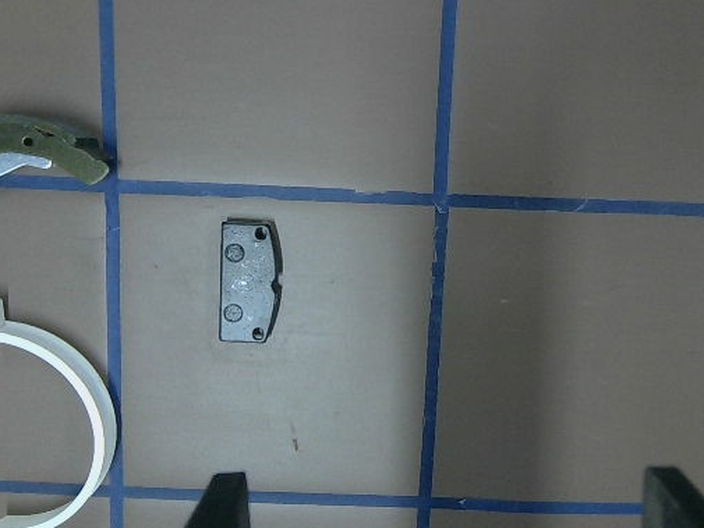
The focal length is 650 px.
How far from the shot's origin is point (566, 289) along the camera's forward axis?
47.8 centimetres

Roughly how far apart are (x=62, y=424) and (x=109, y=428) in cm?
4.4

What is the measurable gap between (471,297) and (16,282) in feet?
1.116

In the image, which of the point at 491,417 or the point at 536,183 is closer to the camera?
the point at 536,183

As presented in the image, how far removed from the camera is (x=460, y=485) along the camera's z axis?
1.671ft

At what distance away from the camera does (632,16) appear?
0.442m

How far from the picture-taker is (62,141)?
1.487 ft

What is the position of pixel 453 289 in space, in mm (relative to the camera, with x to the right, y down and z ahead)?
(76, 19, 482)

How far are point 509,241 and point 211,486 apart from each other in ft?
1.212

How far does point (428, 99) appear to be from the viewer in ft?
1.507

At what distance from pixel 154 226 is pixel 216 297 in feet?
0.227

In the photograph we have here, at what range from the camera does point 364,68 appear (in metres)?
0.458

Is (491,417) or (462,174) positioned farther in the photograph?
(491,417)

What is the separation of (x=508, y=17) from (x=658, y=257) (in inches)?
8.19

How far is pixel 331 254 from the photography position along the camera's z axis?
482 millimetres

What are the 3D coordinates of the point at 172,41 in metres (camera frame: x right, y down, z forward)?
(-0.126, -0.157, 0.461)

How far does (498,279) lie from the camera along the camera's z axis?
0.479 m

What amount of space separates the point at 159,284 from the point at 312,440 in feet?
0.549

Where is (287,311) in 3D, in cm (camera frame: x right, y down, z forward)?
(-4.8, 3.6, 49.1)

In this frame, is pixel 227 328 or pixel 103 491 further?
pixel 103 491

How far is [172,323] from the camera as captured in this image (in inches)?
19.58
